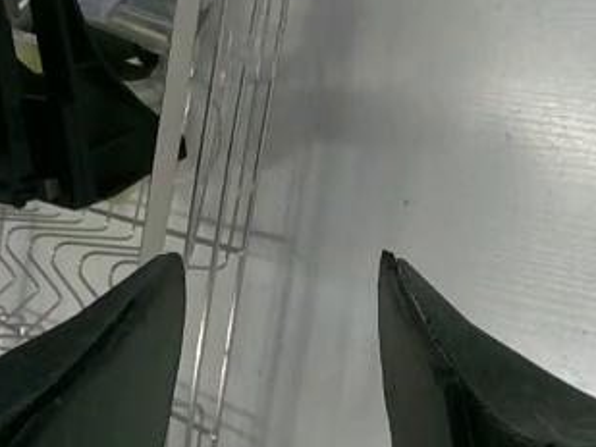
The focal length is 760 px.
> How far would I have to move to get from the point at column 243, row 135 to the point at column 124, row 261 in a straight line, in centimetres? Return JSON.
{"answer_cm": 14.1}
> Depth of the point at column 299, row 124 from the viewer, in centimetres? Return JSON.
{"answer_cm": 44.8}
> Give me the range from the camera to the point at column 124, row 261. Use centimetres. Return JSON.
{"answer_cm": 54.7}
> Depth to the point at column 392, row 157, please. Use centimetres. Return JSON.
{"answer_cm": 40.4}
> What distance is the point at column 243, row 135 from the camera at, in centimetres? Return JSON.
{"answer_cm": 47.7}
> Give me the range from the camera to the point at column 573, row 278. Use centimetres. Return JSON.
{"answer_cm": 33.8}
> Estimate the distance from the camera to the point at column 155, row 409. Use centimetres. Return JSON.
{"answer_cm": 12.3}
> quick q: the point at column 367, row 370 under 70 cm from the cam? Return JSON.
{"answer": true}
